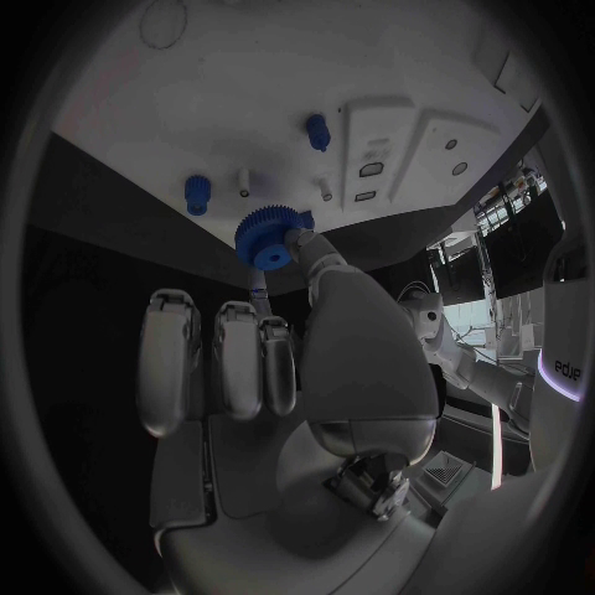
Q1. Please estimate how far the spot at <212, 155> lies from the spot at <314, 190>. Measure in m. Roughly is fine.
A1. 0.10 metres

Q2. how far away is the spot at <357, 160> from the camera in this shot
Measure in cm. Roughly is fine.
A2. 12 centimetres

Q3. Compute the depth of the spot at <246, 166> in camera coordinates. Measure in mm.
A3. 114 millimetres

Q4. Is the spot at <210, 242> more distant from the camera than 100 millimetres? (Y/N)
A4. Y

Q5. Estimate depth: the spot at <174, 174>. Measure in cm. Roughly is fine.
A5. 9 centimetres

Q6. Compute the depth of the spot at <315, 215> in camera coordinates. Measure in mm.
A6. 201 millimetres

